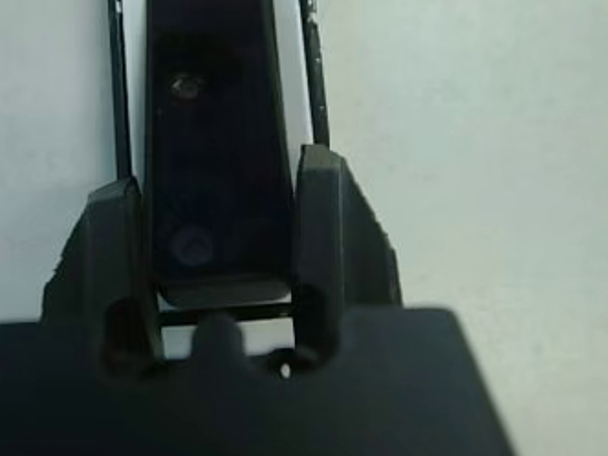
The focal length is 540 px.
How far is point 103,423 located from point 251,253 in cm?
6.3

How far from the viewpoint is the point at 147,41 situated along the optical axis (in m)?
0.119

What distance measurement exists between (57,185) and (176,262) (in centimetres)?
5.0

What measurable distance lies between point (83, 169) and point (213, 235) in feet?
0.164

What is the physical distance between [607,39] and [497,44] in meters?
0.031

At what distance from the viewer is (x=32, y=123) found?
137mm

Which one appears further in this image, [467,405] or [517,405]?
[517,405]

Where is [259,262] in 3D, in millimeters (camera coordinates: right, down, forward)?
(-9, 7, 112)

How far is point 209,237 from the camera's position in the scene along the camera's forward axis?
11.3cm

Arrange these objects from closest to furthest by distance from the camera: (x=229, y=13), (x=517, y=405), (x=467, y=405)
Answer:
(x=467, y=405) < (x=229, y=13) < (x=517, y=405)

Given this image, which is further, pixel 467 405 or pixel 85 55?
pixel 85 55

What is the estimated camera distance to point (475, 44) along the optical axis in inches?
6.12

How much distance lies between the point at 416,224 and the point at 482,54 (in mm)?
52

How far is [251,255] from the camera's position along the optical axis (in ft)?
0.369

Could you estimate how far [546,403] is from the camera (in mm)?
148

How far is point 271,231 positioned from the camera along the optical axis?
0.372 ft

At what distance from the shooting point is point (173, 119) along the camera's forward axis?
0.380ft

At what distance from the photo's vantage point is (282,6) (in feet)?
0.412

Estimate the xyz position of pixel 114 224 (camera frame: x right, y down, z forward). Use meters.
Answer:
(-0.032, -0.001, 0.089)

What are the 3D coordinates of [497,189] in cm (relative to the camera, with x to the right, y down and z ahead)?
(5.1, -1.0, 15.2)

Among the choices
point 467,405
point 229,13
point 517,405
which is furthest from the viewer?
point 517,405

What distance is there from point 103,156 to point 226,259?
0.053m
